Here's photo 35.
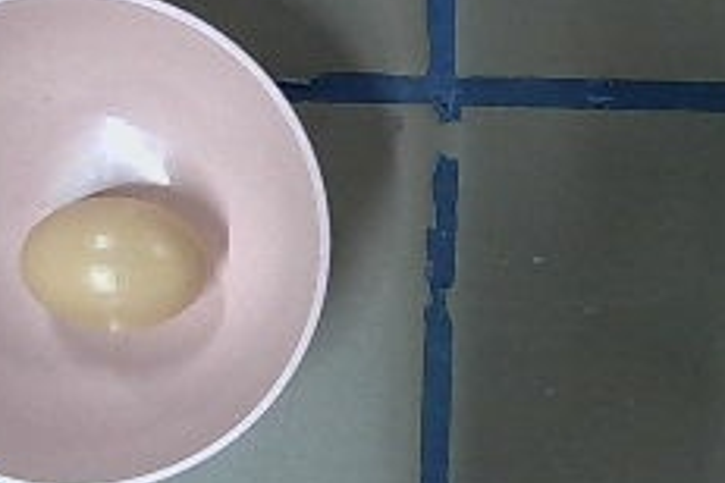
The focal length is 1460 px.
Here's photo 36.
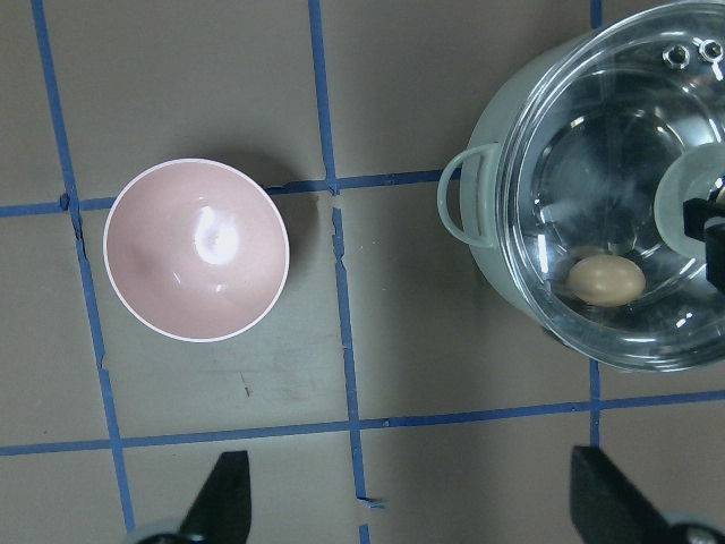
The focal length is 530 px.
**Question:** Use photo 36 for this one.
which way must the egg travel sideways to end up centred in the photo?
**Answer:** left

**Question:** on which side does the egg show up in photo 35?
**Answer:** left

